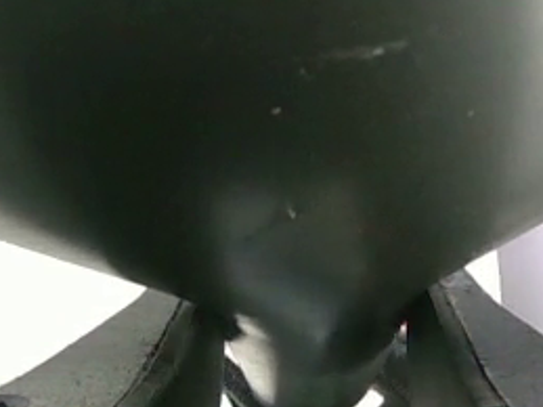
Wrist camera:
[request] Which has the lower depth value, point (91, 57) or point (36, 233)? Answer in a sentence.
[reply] Point (91, 57) sits closer.
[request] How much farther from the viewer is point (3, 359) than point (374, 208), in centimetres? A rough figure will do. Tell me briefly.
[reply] Just about 29 centimeters.
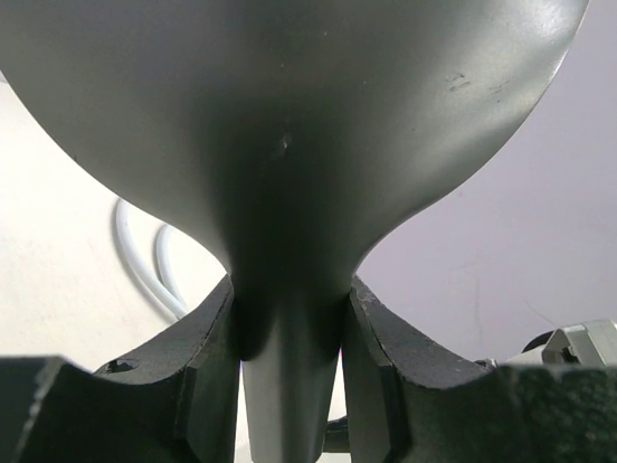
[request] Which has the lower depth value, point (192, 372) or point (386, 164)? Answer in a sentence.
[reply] Point (192, 372) sits closer.
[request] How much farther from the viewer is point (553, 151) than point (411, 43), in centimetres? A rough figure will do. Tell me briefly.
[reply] Just about 70 centimeters.
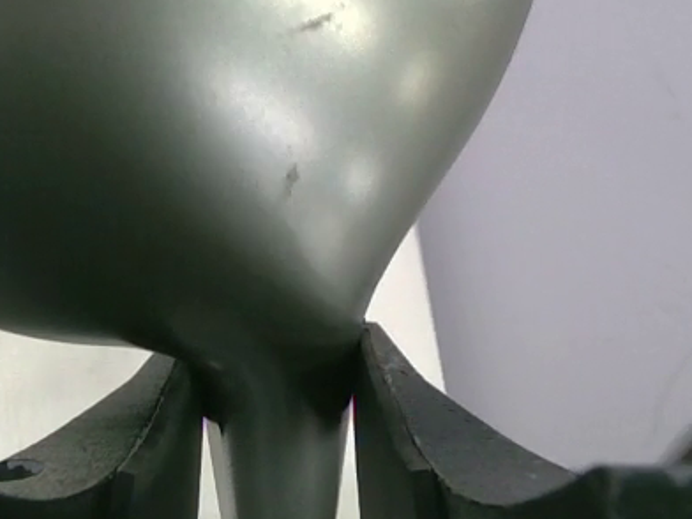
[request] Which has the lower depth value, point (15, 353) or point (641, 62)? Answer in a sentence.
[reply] Point (15, 353) sits closer.
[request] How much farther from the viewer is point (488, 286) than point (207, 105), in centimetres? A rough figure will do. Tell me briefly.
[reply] Just about 74 centimeters.
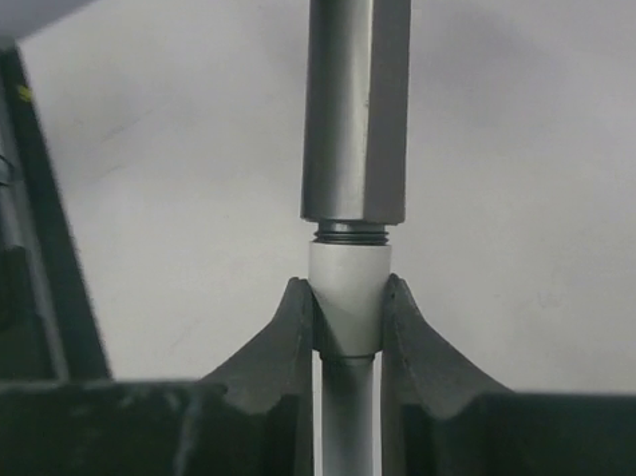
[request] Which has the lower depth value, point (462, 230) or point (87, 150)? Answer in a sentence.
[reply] Point (462, 230) sits closer.
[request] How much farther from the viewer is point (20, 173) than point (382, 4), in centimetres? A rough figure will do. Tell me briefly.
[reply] Just about 32 centimeters.
